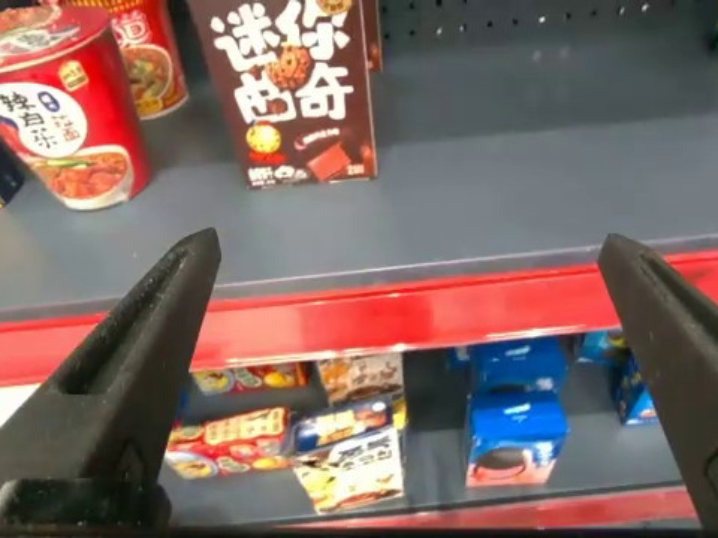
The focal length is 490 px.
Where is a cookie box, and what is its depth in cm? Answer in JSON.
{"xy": [287, 88], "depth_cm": 26.3}
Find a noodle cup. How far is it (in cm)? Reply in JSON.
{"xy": [42, 102], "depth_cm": 25.6}
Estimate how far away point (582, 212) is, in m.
0.28
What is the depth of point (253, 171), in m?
0.30
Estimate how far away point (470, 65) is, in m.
0.42
